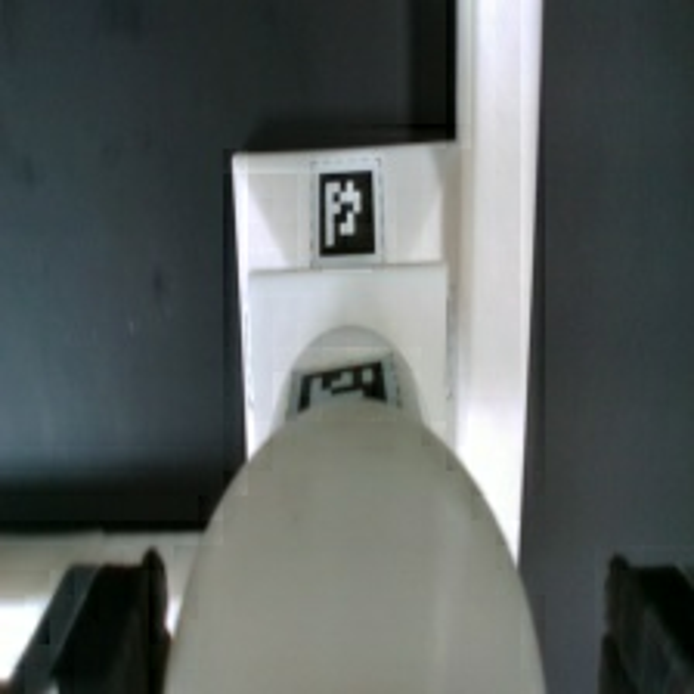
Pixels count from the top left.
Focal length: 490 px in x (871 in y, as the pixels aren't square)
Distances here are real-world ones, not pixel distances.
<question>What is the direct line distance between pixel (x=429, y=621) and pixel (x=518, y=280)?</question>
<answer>approximately 11.0 cm</answer>
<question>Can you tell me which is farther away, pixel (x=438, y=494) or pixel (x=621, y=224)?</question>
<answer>pixel (x=621, y=224)</answer>
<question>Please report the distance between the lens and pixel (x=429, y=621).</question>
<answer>approximately 7.6 cm</answer>
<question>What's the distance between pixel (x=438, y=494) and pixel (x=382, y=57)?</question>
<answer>approximately 12.8 cm</answer>
